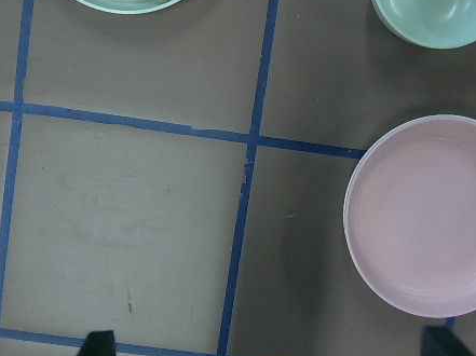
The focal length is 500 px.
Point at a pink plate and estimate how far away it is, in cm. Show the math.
Location: (440, 207)
Opposite edges: (420, 315), (460, 116)
Span in pixels = sqrt((460 - 420)**2 + (315 - 116)**2) = 203 px
True span ~ 20.6 cm
Distance from the camera = focal length * true span / span in pixels = 500 * 20.6 / 203 = 50.7 cm
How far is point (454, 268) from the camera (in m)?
0.534
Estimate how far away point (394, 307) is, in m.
0.542
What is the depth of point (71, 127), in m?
0.514
